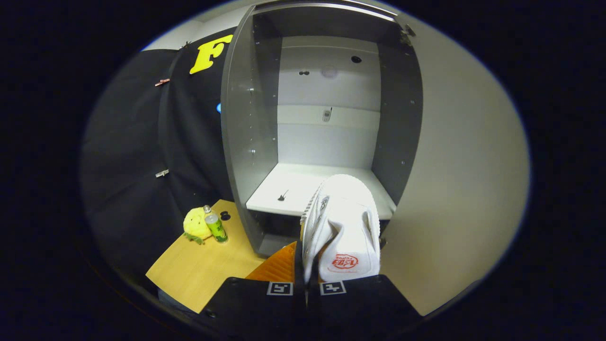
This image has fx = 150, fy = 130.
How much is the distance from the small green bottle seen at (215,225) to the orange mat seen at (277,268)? roughly 49.6cm
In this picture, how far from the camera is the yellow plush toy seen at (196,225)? roughly 46.5cm
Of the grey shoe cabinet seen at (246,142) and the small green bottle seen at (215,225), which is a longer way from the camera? the small green bottle
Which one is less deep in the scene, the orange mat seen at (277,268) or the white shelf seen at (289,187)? the orange mat
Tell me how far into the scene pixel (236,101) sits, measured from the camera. roughly 22.8cm
